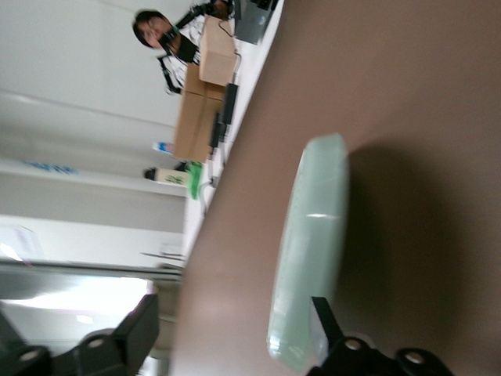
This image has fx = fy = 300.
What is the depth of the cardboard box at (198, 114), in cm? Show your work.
True size ≈ 10.6 cm
Opposite edges: (180, 110), (213, 117)
Apparent size = √((213 − 180)² + (117 − 110)²) = 34 px
Depth = focal length × true size ÷ apparent size = 300 × 10.6 ÷ 34 = 93.5 cm
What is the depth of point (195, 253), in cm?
100.2
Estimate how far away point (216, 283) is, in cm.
67.2
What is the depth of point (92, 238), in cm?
277.8
